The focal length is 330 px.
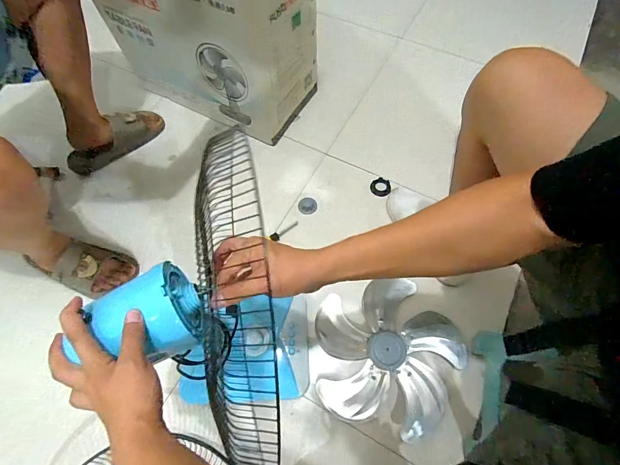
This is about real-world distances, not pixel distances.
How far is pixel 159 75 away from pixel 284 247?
912mm

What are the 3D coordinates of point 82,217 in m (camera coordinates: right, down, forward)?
(-0.594, -0.041, 0.878)

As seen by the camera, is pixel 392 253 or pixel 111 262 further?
pixel 111 262

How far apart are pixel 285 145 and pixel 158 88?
1.594 ft

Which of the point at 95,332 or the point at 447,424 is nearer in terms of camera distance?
the point at 95,332

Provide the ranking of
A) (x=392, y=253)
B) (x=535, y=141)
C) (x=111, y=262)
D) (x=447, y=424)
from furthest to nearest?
(x=111, y=262), (x=447, y=424), (x=535, y=141), (x=392, y=253)

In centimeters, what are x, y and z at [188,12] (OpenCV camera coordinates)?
(-27.1, -49.2, 73.1)

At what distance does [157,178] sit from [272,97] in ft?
1.441

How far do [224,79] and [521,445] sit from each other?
3.042 feet

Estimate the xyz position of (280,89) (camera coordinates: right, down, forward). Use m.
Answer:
(-0.082, -0.399, 0.918)

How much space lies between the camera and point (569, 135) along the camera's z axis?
424mm

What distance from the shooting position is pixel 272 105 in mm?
926

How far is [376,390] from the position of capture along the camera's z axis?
0.718m

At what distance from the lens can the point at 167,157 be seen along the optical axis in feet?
3.351

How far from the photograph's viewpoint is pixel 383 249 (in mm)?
377

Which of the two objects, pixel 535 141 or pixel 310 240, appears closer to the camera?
pixel 535 141

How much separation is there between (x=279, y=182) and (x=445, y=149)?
498 mm

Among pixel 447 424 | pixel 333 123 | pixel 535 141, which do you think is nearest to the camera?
pixel 535 141

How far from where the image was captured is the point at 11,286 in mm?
850

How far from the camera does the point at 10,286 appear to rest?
84.9 cm

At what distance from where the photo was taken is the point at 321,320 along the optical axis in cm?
76.9

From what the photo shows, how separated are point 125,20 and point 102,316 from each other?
85.5 centimetres

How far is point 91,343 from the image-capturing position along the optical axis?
35.2cm
